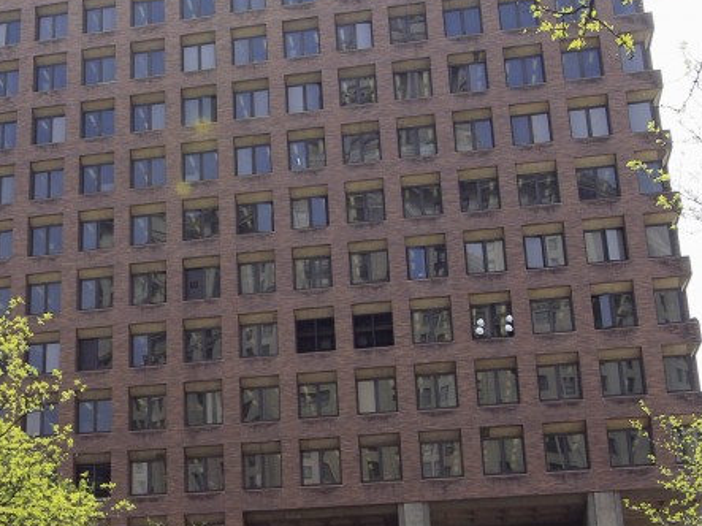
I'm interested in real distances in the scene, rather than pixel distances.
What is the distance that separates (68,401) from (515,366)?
19.5 m

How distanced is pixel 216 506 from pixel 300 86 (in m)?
20.5

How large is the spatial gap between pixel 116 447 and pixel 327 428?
9276 mm

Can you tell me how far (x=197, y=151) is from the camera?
57884 mm

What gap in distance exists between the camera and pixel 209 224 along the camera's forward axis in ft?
185

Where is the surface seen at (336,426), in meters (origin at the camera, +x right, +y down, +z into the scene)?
(-0.62, 6.96, 51.43)

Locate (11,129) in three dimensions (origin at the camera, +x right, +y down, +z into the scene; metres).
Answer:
(-16.84, -6.74, 59.33)

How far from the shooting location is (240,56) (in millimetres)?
59466

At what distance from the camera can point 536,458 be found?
5014 cm

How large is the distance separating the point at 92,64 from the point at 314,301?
57.3 feet

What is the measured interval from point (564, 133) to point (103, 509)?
25.7 meters

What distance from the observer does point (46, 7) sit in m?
62.0

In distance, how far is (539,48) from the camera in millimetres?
56938

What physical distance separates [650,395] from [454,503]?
885cm

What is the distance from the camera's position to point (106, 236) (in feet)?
185

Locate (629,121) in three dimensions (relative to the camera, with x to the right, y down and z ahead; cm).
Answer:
(1169, -593, 5515)

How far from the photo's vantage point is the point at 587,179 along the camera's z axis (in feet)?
180

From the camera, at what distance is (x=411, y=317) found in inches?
2095
